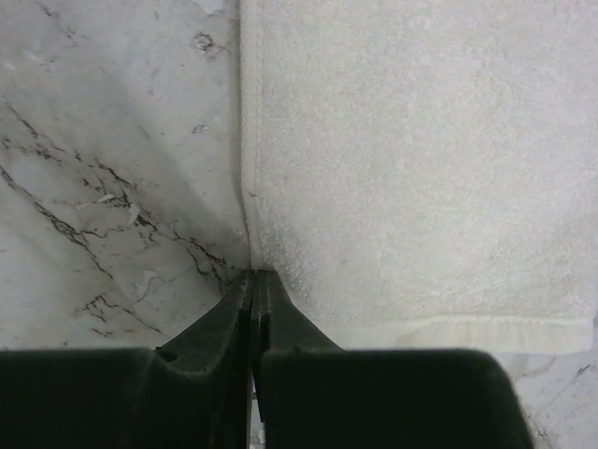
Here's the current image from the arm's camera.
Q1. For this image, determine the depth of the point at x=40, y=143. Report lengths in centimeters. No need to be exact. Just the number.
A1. 11

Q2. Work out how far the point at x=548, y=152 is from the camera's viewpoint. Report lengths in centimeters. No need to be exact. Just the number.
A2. 17

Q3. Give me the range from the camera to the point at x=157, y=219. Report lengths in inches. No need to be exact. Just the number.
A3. 5

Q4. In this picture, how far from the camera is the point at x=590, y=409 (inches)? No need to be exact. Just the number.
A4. 10

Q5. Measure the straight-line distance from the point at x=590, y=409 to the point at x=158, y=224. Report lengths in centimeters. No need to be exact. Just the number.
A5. 28

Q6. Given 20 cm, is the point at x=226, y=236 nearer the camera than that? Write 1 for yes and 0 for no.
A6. 1

